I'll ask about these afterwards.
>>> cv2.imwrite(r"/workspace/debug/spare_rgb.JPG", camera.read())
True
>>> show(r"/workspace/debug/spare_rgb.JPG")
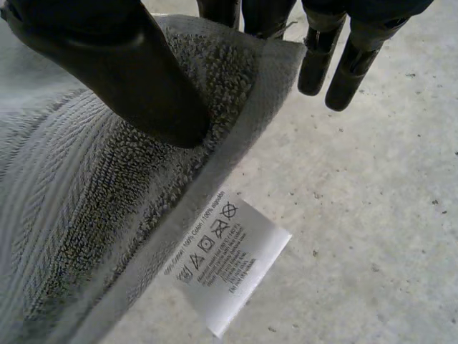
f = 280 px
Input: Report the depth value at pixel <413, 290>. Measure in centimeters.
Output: 49.3 centimetres.
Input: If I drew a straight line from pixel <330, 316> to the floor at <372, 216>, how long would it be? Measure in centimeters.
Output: 20.4 centimetres.
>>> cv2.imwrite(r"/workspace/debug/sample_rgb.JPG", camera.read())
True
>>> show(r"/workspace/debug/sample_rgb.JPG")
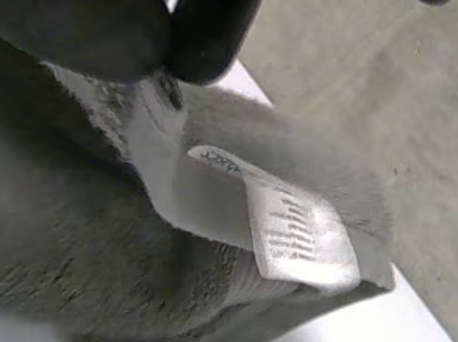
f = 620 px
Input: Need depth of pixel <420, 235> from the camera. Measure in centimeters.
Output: 58.8 centimetres.
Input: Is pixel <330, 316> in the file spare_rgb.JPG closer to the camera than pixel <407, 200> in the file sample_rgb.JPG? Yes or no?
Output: Yes.
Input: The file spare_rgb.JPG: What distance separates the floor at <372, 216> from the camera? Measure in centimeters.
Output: 54.5 centimetres.
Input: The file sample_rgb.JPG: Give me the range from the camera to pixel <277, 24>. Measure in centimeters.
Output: 66.5 centimetres.
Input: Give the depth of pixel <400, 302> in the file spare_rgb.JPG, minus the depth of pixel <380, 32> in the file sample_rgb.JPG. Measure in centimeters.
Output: -12.1 centimetres.
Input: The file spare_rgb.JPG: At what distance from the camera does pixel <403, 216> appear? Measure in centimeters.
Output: 54.2 centimetres.
